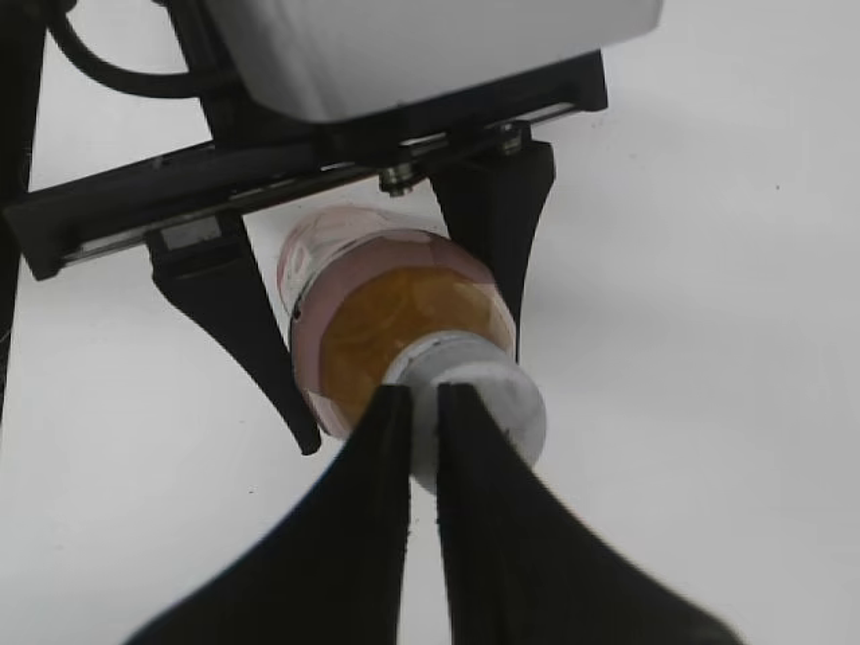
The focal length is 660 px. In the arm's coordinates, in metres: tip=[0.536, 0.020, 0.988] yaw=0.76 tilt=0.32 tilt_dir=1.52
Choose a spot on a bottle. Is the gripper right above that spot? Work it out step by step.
Bottle: pixel (391, 316)
Spot straight below the gripper: (319, 265)
Error right in the picture ≈ 0.000 m
Error up in the picture ≈ 0.016 m (measured in the arm's xy plane; from this camera angle, the point appears below the landing spot)
Picture right, in the arm's axes = (cos(yaw), sin(yaw)) = (cos(0.76), sin(0.76)) = (0.725, 0.689)
Picture up, in the arm's axes = (-sin(yaw), cos(yaw)) = (-0.689, 0.725)
Move = error right · picture right + error up · picture up = 0.000 · (0.725, 0.689) + 0.016 · (-0.689, 0.725) = (-0.011, 0.012) m
New position = tip + move = (0.536, 0.020) + (-0.011, 0.012) = (0.525, 0.032) m
Distance to move = √((-0.011)² + 0.012²) = 0.016 m
Lined up (within 0.02 m)? 0.016 < 0.02, so yes
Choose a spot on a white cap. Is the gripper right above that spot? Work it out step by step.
White cap: pixel (509, 398)
Spot straight below the gripper: (319, 265)
Error right in the picture ≈ 0.013 m
Error up in the picture ≈ 0.008 m (measured in the arm's xy plane; from this camera angle, the point appears below the landing spot)
Picture right, in the arm's axes = (cos(yaw), sin(yaw)) = (cos(0.76), sin(0.76)) = (0.725, 0.689)
Picture up, in the arm's axes = (-sin(yaw), cos(yaw)) = (-0.689, 0.725)
Move = error right · picture right + error up · picture up = 0.013 · (0.725, 0.689) + 0.008 · (-0.689, 0.725) = (0.004, 0.015) m
New position = tip + move = (0.536, 0.020) + (0.004, 0.015) = (0.540, 0.035) m
Distance to move = √(0.004² + 0.015²) = 0.016 m
Lined up (within 0.02 m)? 0.016 < 0.02, so yes
